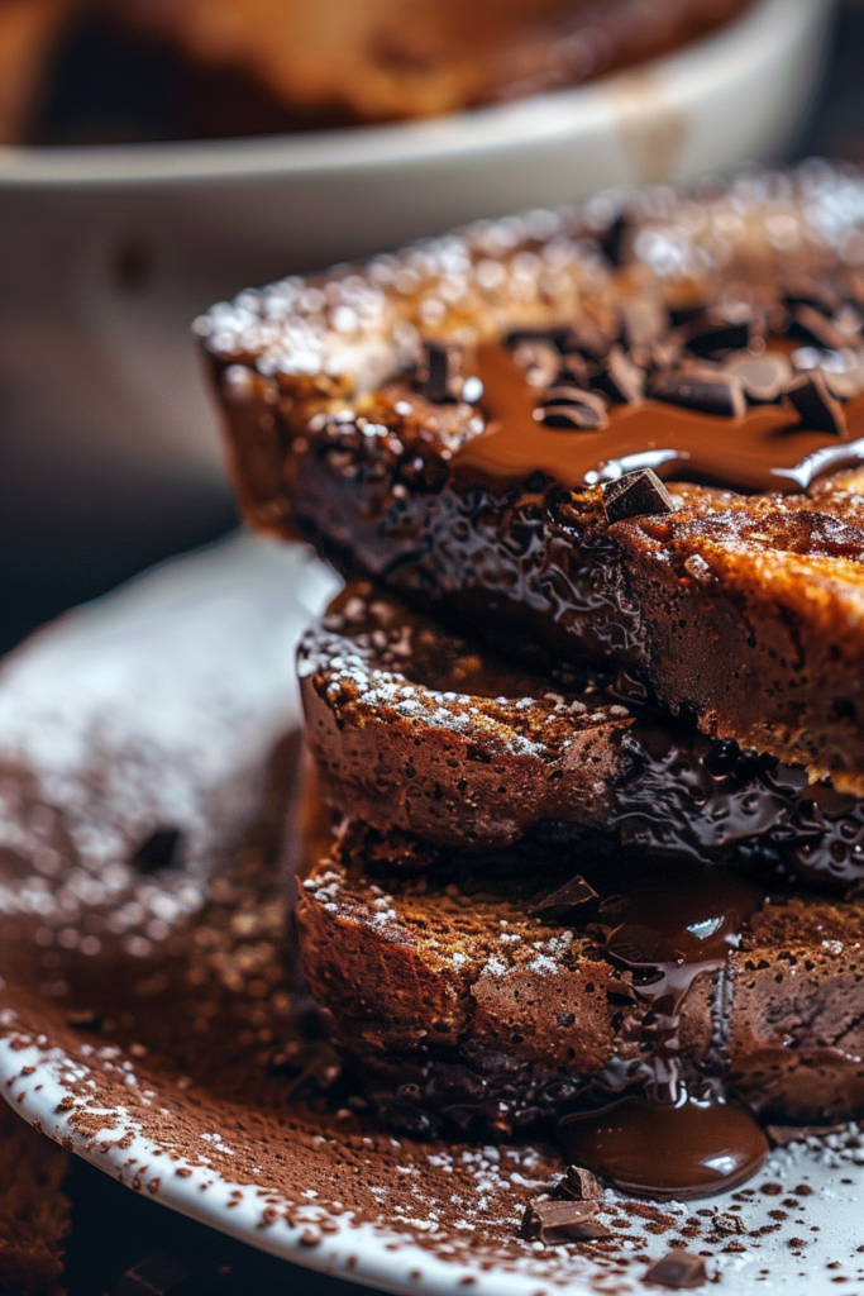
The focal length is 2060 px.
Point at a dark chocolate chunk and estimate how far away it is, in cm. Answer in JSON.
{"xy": [702, 392], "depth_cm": 23.2}
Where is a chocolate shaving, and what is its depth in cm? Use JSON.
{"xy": [562, 1223], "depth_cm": 20.1}
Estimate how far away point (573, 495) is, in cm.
21.8
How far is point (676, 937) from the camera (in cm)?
21.4
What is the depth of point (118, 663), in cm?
30.2
